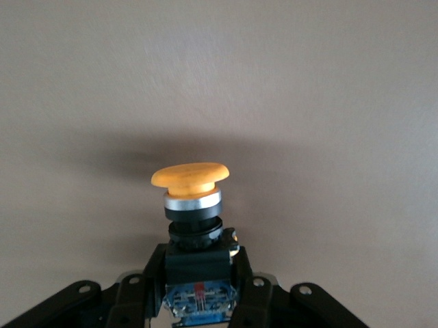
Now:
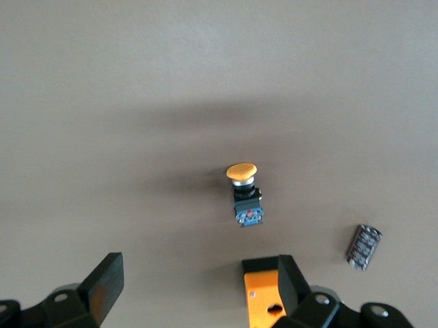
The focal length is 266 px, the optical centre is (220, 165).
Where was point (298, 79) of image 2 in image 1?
[412, 84]
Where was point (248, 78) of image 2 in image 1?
[331, 57]
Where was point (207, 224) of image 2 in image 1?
hidden
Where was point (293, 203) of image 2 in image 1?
[343, 295]
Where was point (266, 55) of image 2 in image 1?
[373, 26]
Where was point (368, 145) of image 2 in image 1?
out of view
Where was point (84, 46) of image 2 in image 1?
out of view
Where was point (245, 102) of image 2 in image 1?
[315, 97]
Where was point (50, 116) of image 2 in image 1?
out of view
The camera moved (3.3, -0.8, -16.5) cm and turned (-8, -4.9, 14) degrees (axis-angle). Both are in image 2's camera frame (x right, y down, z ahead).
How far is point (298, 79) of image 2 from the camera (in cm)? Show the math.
Match in image 1: (412, 84)
Lens distortion: small
Without the rotation = (412, 84) rotated by (8, 4.9, -14) degrees = (430, -20)
Disparity in x = 430 − 298 = 132 px
Pixels from centre = 430 − 220 = 210 px
Depth = (focal length × move right − pixels from centre × move ahead) / disparity = (266 × 3.3 − 210 × (-16.5)) / 132 = (877.8 − (-3465)) / 132 = 4342.8 / 132 = 32.9 cm
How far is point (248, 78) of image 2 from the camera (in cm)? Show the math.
Match in image 1: (331, 57)
Lens distortion: small
Without the rotation = (331, 57) rotated by (8, 4.9, -14) degrees = (330, -25)
Disparity in y = -25 − 78 = -103 px
Pixels from centre = -25 − 165 = -190 px
Depth = (focal length × move down − pixels from centre × move ahead) / disparity = (266 × (-0.8) − (-190) × (-16.5)) / (-103) = (-212.8 − 3135) / (-103) = -3347.8 / (-103) = 32.5 cm
